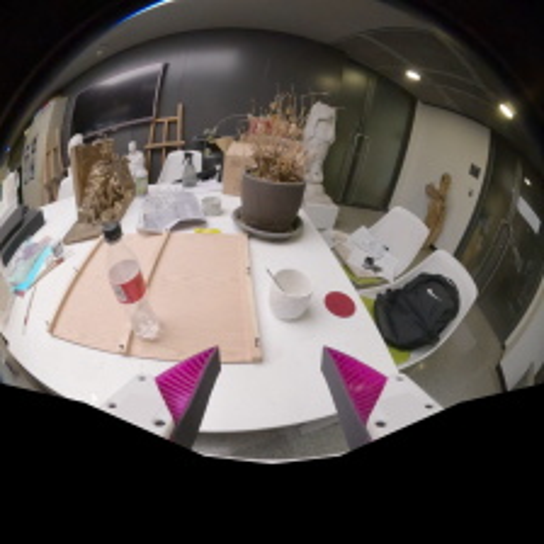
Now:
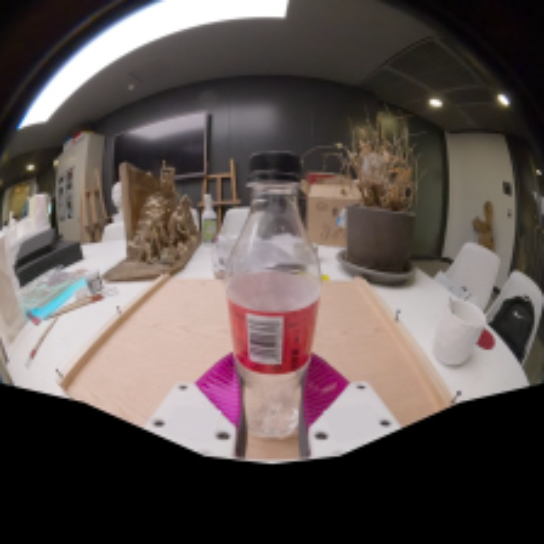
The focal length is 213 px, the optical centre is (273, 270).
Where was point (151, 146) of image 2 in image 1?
[108, 98]
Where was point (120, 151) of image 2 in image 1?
[79, 107]
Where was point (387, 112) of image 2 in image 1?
[355, 70]
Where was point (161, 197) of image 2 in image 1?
[102, 166]
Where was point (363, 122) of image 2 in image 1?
[323, 75]
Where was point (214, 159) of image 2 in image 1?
[165, 103]
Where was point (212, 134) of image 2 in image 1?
[165, 81]
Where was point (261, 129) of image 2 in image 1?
[214, 75]
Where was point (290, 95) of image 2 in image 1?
[251, 46]
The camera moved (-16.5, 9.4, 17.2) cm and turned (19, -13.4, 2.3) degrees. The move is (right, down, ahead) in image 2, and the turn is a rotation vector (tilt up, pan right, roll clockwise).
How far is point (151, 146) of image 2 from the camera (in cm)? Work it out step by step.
Match in image 1: (108, 98)
Lens distortion: too large to triangulate
Depth ≈ 207.5 cm
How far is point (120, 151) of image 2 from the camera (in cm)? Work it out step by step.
Match in image 1: (79, 107)
Lens distortion: too large to triangulate
Depth ≈ 202.3 cm
